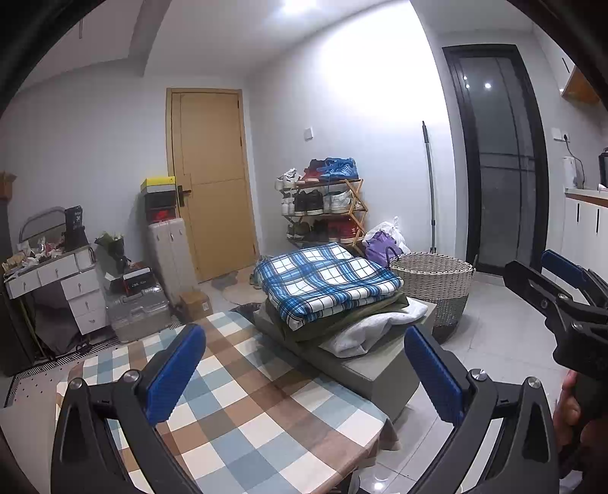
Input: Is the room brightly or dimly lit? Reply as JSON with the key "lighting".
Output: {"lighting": "bright"}
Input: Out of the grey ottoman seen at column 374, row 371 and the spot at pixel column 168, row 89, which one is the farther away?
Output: The spot at pixel column 168, row 89 is the farther one.
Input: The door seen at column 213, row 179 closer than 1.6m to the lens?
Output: Nope
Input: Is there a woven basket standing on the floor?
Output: Yes, a woven basket stands on the floor near the wall.
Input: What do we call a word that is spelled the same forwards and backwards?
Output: It is called a palindrome.
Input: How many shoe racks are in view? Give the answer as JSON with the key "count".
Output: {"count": 1}
